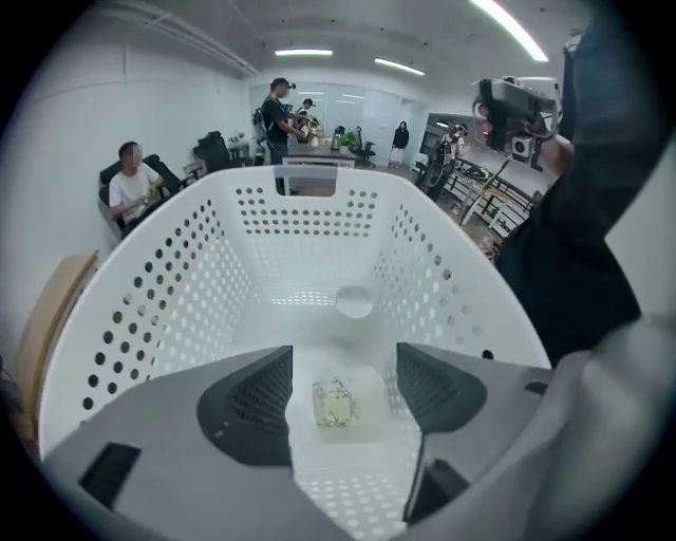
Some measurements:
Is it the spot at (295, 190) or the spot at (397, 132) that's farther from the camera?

The spot at (397, 132).

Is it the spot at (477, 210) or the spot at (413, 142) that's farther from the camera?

The spot at (413, 142).

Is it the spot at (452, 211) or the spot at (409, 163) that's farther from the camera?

The spot at (409, 163).

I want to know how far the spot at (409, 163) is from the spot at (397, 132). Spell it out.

One hundred eleven centimetres.

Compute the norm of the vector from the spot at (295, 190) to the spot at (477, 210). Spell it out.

Three hundred ninety-three centimetres.

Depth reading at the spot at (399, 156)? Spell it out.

Four hundred forty-nine centimetres.

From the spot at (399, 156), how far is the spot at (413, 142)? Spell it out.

Sixty-nine centimetres.

